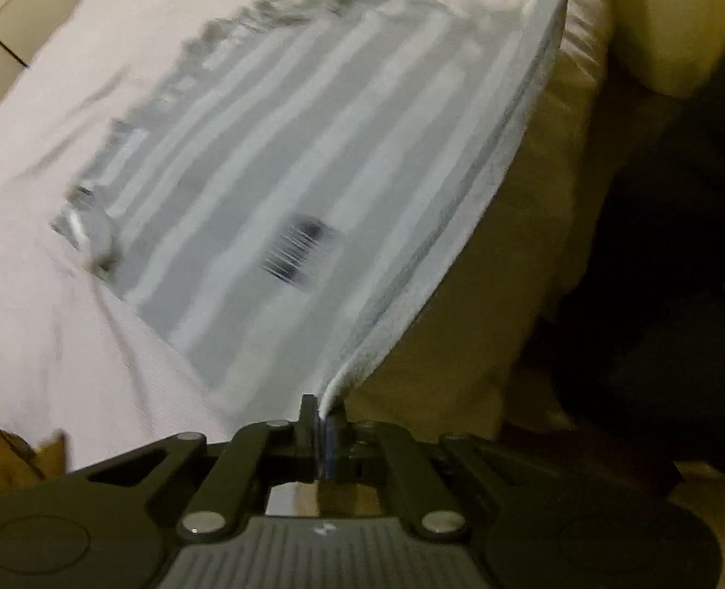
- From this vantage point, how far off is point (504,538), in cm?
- 5 cm
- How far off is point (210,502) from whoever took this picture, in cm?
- 6 cm
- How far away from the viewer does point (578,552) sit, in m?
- 0.05 m
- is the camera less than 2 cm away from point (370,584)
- no
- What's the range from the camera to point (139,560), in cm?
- 4 cm
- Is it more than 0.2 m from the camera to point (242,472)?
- no
